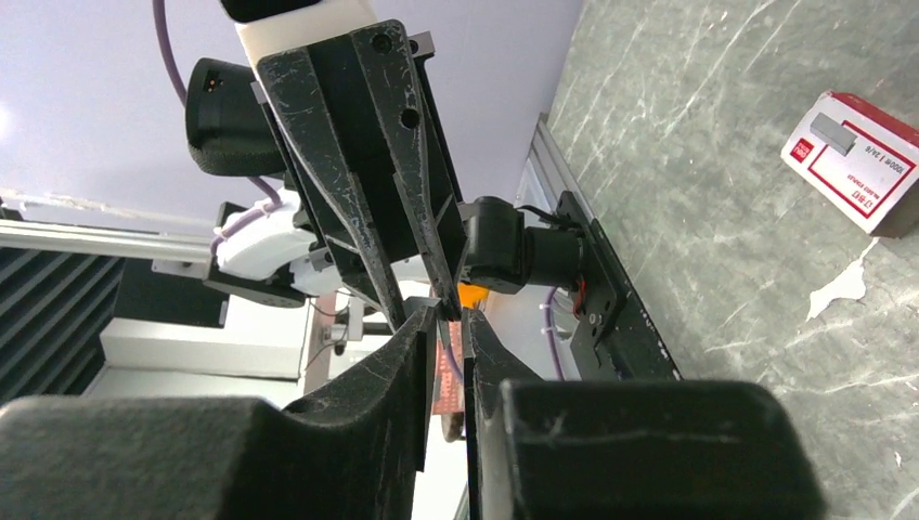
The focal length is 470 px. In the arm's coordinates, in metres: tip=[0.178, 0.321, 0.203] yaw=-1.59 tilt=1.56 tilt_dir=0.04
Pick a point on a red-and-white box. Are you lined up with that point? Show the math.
Red-and-white box: pixel (862, 163)
Going straight down, the gripper lands: right of the image
Error right in the image ≈ 0.030 m (as if seen from straight overhead; perspective puts the point's pixel left of the landing spot)
Error up in the image ≈ 0.084 m
Image right, in the arm's axes = (cos(yaw), sin(yaw)) = (cos(-1.59), sin(-1.59)) = (-0.019, -1.000)
Image up, in the arm's axes = (-sin(yaw), cos(yaw)) = (1.000, -0.019)
Move = error right × image right + error up × image up = 0.030 × (-0.019, -1.000) + 0.084 × (1.000, -0.019) = (0.083, -0.032) m
Goal = tip + move = (0.178, 0.321) + (0.083, -0.032) = (0.261, 0.289) m
Length of the move = √(0.083² + (-0.032)²) = 0.089 m
Lined up (within 0.02 m)? 0.089 ≥ 0.02, so no
